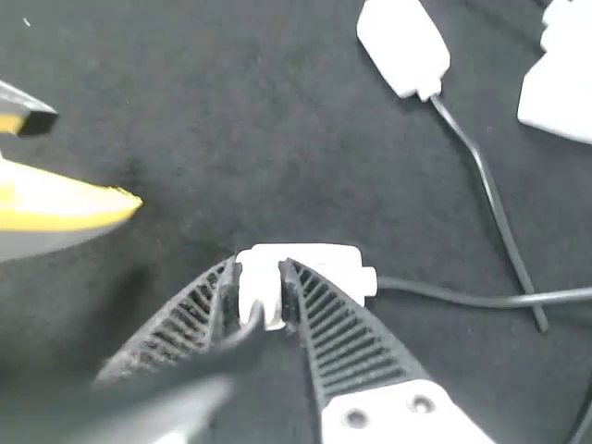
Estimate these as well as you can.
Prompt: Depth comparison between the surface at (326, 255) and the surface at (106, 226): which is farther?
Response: surface at (326, 255)

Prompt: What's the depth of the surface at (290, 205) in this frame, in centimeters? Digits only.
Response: 21.0

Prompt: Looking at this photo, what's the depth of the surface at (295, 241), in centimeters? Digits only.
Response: 20.3

